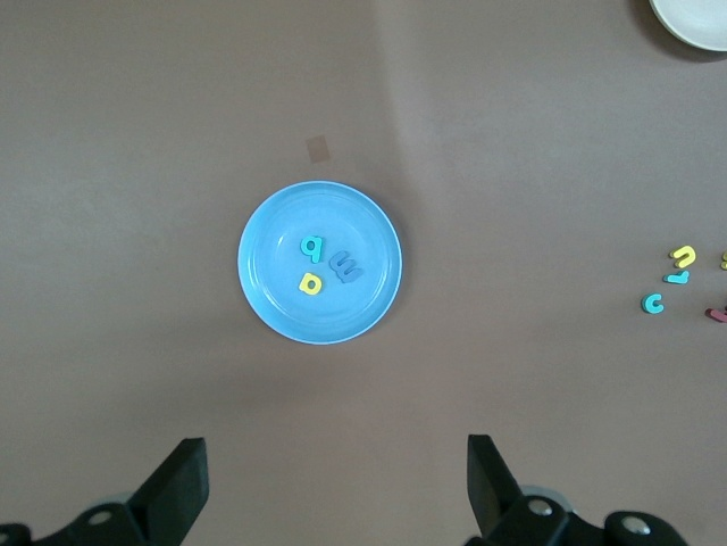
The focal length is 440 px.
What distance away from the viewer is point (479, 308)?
1.835ft

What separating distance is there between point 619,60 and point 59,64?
670 mm

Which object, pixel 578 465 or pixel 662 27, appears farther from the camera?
pixel 578 465

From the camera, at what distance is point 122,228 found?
551mm

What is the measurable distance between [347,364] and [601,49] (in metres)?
0.491

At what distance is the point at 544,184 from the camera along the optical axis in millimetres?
538

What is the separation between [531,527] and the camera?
0.097 m

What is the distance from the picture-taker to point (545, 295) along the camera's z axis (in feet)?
1.825

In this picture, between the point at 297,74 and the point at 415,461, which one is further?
the point at 415,461

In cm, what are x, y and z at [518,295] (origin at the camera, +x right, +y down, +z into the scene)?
(19.2, 2.2, 55.7)

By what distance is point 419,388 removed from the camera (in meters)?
0.574

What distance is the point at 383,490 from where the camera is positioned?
59.4 centimetres

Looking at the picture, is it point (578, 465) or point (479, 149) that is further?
point (578, 465)

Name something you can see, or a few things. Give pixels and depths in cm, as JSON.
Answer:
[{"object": "blue plate", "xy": [273, 313], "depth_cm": 54.7}]

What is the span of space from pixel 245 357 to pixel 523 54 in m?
0.506

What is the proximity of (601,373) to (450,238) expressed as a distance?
267 mm

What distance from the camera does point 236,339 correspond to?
568mm

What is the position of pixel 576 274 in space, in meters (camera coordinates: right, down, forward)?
(0.264, -0.004, 0.552)
